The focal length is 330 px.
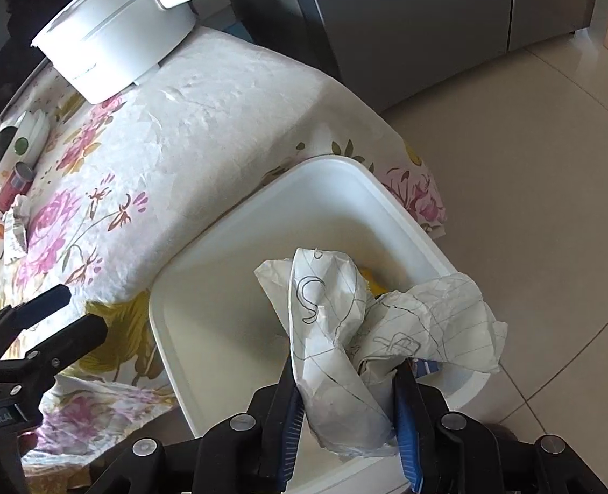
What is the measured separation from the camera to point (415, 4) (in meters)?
0.389

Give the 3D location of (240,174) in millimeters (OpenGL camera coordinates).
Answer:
(-48, 54, -242)

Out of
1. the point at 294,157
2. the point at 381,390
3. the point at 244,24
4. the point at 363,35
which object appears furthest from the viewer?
the point at 244,24

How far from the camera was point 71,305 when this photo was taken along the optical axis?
241 millimetres

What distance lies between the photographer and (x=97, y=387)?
274 mm

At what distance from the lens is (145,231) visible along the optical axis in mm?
240

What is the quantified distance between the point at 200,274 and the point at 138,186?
0.101 m

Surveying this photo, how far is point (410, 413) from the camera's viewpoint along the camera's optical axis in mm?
76

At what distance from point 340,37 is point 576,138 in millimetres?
483

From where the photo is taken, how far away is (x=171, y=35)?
0.377 meters

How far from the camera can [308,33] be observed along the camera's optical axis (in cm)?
44.4

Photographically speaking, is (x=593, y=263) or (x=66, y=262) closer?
(x=66, y=262)

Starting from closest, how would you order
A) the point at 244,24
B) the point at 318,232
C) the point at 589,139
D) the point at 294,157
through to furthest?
the point at 294,157 < the point at 318,232 < the point at 589,139 < the point at 244,24

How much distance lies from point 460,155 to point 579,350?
37.9 cm

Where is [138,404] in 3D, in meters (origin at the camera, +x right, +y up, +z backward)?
(-0.205, -0.180, -0.330)

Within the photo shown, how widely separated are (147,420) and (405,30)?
2.204ft

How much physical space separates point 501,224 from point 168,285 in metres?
0.466

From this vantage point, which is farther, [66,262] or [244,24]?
[244,24]

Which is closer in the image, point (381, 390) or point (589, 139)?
point (381, 390)

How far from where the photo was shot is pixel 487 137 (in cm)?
51.7

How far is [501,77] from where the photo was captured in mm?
564

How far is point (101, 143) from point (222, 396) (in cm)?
33.8

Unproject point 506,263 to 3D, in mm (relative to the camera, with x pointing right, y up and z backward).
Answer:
(298, -21, -425)
